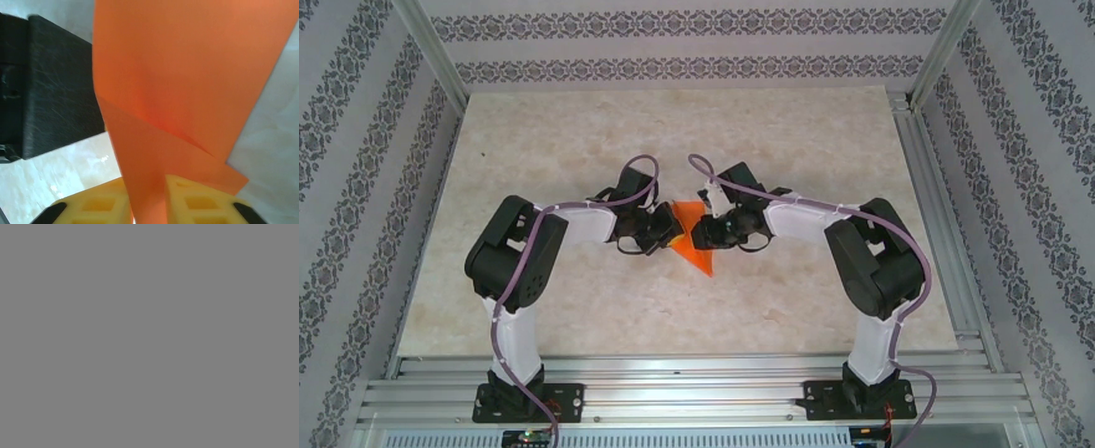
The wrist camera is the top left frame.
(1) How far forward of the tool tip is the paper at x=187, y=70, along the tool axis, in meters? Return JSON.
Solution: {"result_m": 0.025}
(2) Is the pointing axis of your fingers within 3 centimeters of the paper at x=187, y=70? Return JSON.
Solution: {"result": false}
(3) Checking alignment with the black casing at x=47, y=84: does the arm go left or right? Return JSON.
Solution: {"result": "left"}
